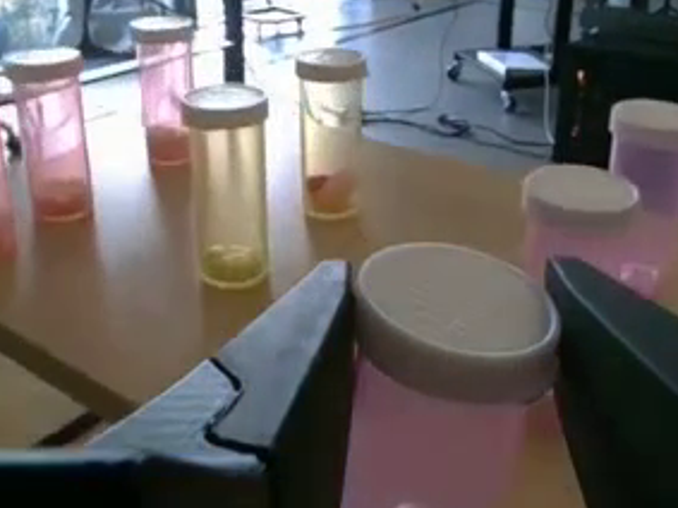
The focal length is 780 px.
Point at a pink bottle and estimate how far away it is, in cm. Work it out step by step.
Pixel: (44, 70)
Edges: (42, 48), (54, 220)
Apparent span = √((54 − 42)² + (220 − 48)²) = 172 px
True span ≈ 6.5 cm
Distance from the camera = focal length × true span / apparent span = 780 × 6.5 / 172 = 29.5 cm
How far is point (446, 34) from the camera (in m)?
4.70
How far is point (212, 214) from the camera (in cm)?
24.8
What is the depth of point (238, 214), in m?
0.25
